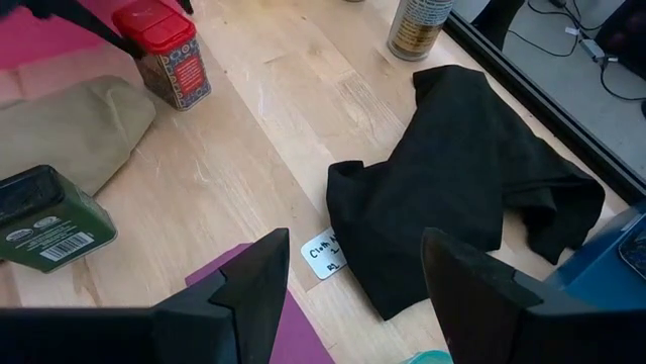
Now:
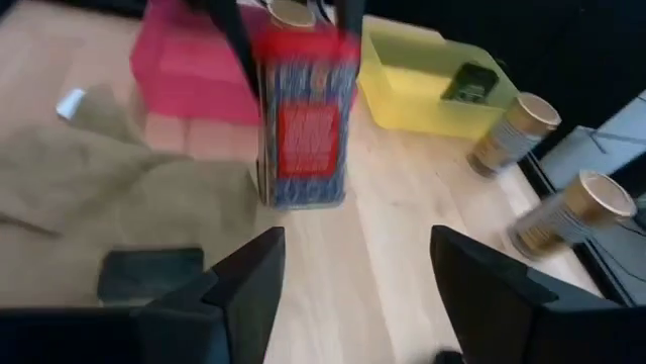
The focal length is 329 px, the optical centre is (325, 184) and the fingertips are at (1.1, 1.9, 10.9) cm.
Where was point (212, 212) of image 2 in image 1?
[71, 139]
